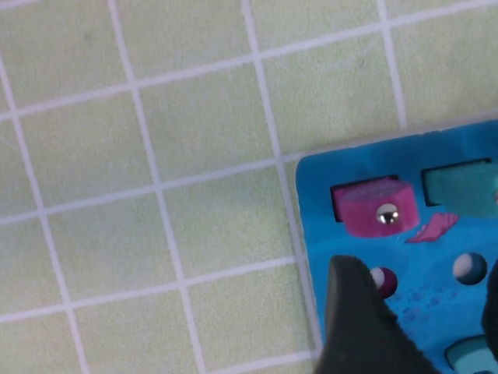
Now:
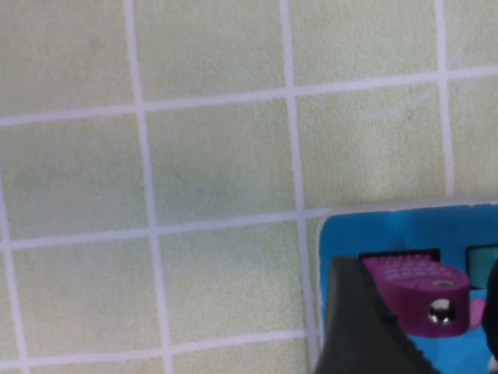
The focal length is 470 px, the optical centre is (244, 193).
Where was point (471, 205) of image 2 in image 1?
[422, 134]
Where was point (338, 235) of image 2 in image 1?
[310, 173]
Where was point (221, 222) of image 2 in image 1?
[212, 174]
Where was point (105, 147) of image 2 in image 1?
[109, 122]
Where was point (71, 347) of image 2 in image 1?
[105, 288]
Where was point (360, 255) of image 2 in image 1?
[331, 187]
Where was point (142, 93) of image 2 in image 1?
[134, 73]
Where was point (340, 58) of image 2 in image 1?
[295, 21]
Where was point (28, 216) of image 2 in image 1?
[56, 186]
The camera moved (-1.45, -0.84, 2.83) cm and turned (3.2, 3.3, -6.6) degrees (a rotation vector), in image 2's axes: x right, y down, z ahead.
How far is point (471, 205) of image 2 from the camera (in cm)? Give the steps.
Match in image 1: (422, 134)
Lens distortion: small
With the camera's turn undone = (422, 134) rotated by (-3.2, -3.3, 6.6) degrees = (395, 180)
Parallax in x = 395 - 471 = -76 px
Pixels from centre = 395 - 244 = 151 px
Depth = (focal length * move right - pixels from centre * move ahead) / parallax = (470 * (-1.45) - 151 * 2.83) / (-76) = (-681.5 - 427.33) / (-76) = -1108.83 / (-76) = 14.6 cm
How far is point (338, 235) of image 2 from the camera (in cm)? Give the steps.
Match in image 1: (310, 173)
Lens distortion: small
With the camera's turn undone = (310, 173) rotated by (-3.2, -3.3, 6.6) degrees = (283, 205)
Parallax in x = 283 - 338 = -55 px
Pixels from centre = 283 - 244 = 39 px
Depth = (focal length * move right - pixels from centre * move ahead) / parallax = (470 * (-1.45) - 39 * 2.83) / (-55) = (-681.5 - 110.37) / (-55) = -791.87 / (-55) = 14.4 cm
